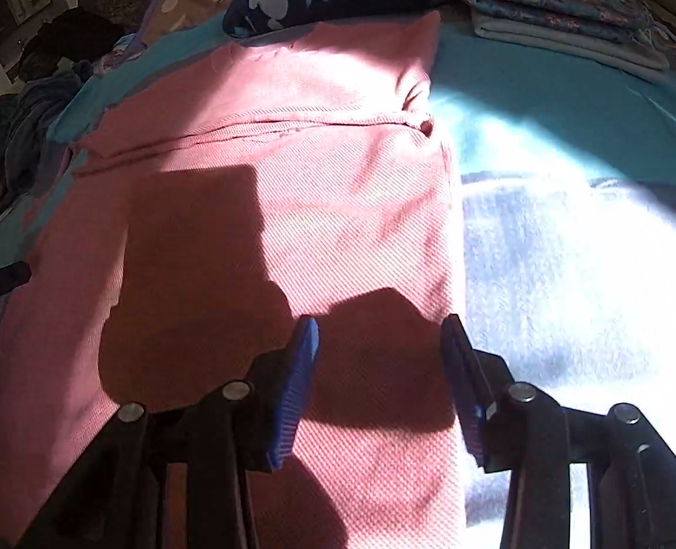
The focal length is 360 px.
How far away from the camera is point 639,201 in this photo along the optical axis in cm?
14.8

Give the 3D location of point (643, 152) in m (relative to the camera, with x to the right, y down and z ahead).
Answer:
(0.204, -0.076, 0.169)

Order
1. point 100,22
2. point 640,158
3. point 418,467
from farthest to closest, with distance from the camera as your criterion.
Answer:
point 100,22 > point 640,158 > point 418,467

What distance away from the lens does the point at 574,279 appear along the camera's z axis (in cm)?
13.7

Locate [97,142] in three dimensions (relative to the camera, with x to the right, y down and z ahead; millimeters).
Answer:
(-274, -135, 322)

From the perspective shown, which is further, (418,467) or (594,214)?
(594,214)

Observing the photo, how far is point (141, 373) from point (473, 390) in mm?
157

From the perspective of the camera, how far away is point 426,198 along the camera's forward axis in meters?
0.176

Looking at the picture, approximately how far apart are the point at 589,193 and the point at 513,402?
147mm

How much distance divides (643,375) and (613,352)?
0.059 ft

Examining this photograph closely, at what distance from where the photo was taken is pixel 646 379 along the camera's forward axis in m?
0.104

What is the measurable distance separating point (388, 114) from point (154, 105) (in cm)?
28.1

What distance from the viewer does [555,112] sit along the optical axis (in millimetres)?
198

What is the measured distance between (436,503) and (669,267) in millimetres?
154

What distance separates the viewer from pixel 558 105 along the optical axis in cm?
20.2

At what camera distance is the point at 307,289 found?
0.546ft

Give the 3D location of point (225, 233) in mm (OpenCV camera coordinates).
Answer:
(-64, -22, 199)

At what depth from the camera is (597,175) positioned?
164 mm

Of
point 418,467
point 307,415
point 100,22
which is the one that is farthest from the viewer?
point 100,22

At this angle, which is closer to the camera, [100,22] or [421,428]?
[421,428]

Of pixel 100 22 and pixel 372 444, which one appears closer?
pixel 372 444

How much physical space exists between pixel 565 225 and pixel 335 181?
5.01 inches

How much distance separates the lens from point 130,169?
0.914 feet
